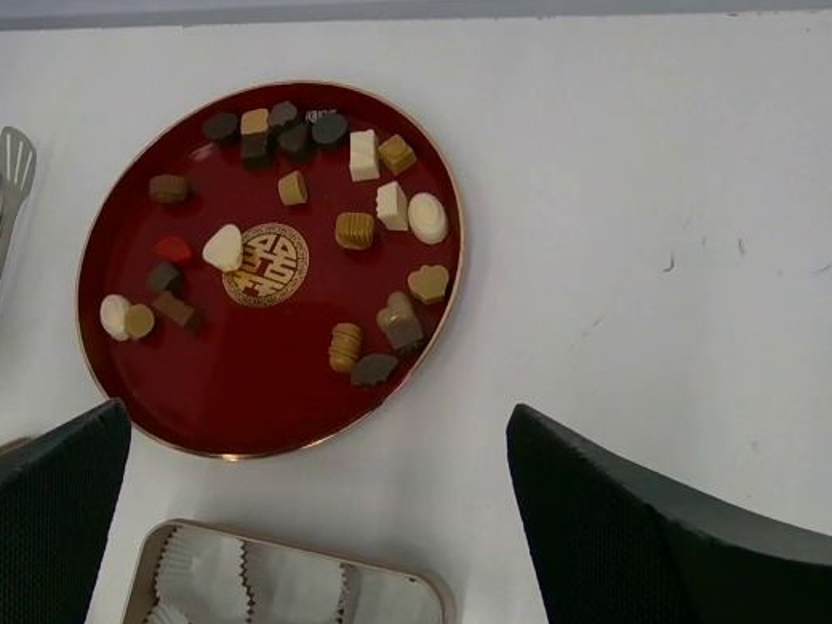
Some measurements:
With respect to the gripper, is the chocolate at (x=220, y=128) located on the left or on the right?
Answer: Left, as far as I can tell.
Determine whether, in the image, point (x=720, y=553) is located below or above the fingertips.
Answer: Point (x=720, y=553) appears below the fingertips in the image.
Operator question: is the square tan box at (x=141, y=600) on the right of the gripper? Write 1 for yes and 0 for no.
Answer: 0
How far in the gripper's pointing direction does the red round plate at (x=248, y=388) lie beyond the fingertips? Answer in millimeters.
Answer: 176 millimeters.
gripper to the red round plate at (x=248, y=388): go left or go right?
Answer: I'm going with left.
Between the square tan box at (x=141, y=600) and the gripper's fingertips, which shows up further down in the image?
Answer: The square tan box at (x=141, y=600) is further down in the image.
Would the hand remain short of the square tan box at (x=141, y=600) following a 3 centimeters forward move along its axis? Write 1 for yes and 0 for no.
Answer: 1
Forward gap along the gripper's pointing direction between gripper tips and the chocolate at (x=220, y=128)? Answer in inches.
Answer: The chocolate at (x=220, y=128) is 15.1 inches ahead.
